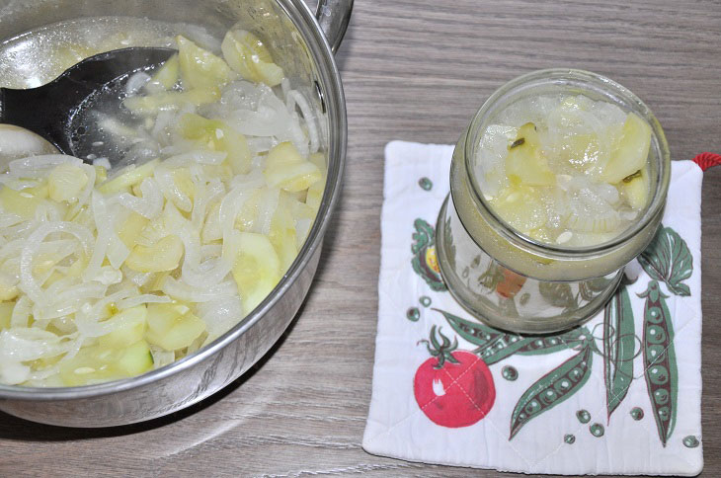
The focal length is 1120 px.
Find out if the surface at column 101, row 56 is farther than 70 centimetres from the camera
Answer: no
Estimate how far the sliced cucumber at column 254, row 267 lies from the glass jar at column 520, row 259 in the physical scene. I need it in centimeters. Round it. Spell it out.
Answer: twelve centimetres
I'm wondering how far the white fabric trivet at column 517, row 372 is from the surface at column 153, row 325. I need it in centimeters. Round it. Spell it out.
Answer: eighteen centimetres
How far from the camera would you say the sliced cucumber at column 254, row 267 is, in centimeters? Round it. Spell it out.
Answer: fifty-one centimetres
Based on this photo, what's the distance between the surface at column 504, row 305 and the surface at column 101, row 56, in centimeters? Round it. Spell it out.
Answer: twenty-four centimetres
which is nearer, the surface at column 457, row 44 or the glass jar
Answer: the glass jar
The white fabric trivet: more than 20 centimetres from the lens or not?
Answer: yes
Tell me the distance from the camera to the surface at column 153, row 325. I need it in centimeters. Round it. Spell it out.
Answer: fifty centimetres
